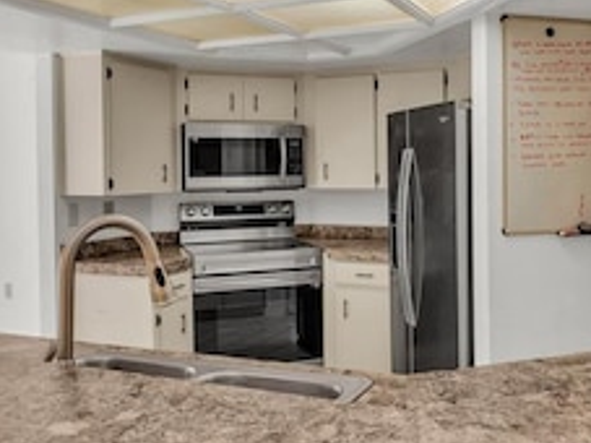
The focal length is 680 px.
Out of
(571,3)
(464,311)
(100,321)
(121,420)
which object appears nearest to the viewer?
(121,420)

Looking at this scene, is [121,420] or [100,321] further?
[100,321]

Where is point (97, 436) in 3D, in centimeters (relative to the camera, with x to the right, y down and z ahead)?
(-25, 28, 96)

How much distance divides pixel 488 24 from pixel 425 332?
5.00 feet

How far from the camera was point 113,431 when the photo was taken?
0.97 meters

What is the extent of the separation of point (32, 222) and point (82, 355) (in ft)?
8.58

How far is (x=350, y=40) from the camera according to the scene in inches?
132

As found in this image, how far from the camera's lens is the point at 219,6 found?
2793 millimetres

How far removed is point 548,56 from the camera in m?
2.79

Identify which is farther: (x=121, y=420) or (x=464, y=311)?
(x=464, y=311)

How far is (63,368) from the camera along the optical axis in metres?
1.30

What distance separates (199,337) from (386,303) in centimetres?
111

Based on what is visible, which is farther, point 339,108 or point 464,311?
point 339,108

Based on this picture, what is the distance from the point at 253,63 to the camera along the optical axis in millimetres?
4134

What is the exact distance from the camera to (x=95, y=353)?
1624 millimetres

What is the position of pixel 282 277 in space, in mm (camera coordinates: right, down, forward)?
(-54, 334, 4267)

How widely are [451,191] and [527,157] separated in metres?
0.41

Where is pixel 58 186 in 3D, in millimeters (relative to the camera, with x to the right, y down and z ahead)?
(-1319, -217, 4029)

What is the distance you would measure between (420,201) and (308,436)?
257 cm

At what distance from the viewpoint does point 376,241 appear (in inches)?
181

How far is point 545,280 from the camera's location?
2.89 meters

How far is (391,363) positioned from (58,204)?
2.11 metres

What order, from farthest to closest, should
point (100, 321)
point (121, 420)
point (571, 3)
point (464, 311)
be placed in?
point (100, 321)
point (464, 311)
point (571, 3)
point (121, 420)
